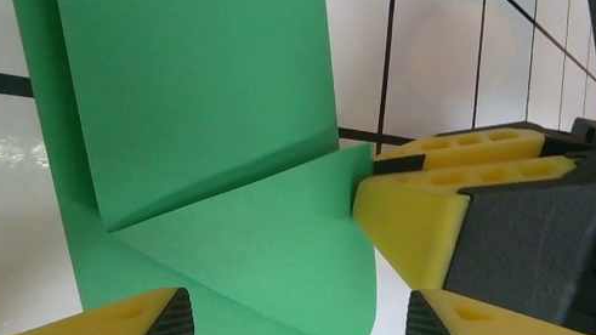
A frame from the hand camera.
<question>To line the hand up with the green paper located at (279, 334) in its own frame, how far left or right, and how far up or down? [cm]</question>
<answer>left by 0.6 centimeters; down by 5.6 centimeters</answer>
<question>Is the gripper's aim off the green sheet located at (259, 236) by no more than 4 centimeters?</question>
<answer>yes</answer>
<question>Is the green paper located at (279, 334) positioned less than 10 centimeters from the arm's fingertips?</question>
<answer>yes</answer>
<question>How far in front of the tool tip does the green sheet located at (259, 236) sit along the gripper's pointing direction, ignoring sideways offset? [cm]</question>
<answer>4.2 centimeters</answer>
